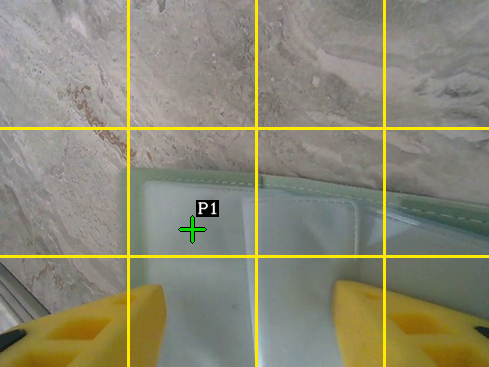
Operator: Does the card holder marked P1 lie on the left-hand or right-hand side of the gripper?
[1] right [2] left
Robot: 2
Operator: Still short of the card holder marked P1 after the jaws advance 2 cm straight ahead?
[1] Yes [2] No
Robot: 1
